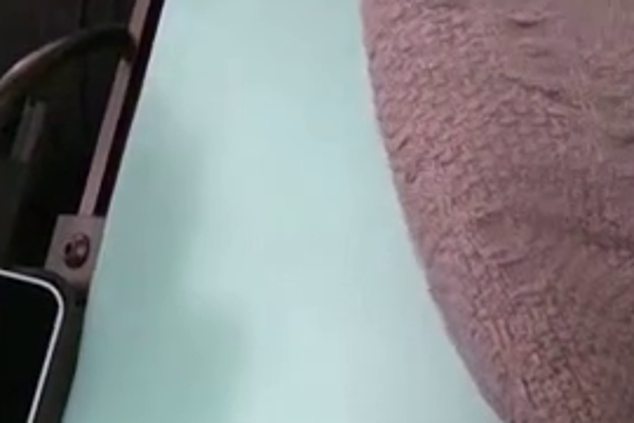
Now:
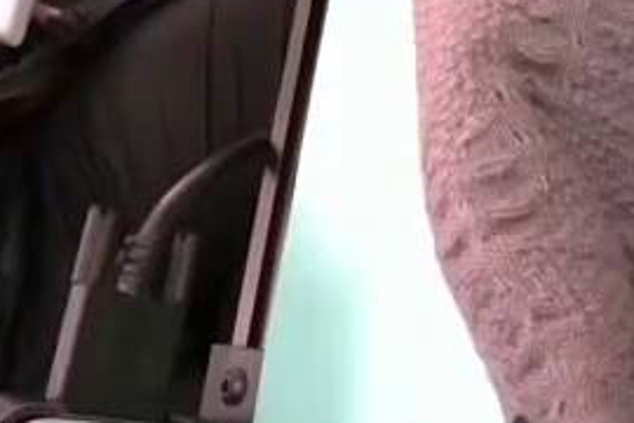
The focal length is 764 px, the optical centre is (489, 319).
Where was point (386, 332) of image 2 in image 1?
[223, 197]
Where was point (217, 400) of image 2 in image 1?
[59, 261]
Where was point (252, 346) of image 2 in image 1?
[97, 214]
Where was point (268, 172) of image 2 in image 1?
[123, 55]
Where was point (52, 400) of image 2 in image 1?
out of view
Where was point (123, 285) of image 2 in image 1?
out of view
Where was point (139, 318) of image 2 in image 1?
out of view
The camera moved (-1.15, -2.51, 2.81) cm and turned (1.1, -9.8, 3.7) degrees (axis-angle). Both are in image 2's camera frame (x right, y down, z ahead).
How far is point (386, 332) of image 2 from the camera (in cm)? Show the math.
Same point in image 1: (223, 197)
Lens distortion: small
Without the rotation = (223, 197) rotated by (-1.1, 9.8, -3.7) degrees = (357, 229)
Parallax in y = 229 - 332 = -103 px
Pixels from centre = 229 - 319 = -90 px
Depth = (focal length × move down - pixels from centre × move ahead) / parallax = (764 × (-2.51) - (-90) × 2.81) / (-103) = (-1917.64 - (-252.9)) / (-103) = -1664.74 / (-103) = 16.2 cm
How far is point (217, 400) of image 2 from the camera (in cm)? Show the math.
Same point in image 1: (59, 261)
Lens distortion: small
Without the rotation = (59, 261) rotated by (-1.1, 9.8, -3.7) degrees = (216, 301)
Parallax in y = 301 - 400 = -99 px
Pixels from centre = 301 - 319 = -18 px
Depth = (focal length × move down - pixels from centre × move ahead) / parallax = (764 × (-2.51) - (-18) × 2.81) / (-99) = (-1917.64 - (-50.58)) / (-99) = -1867.06 / (-99) = 18.9 cm
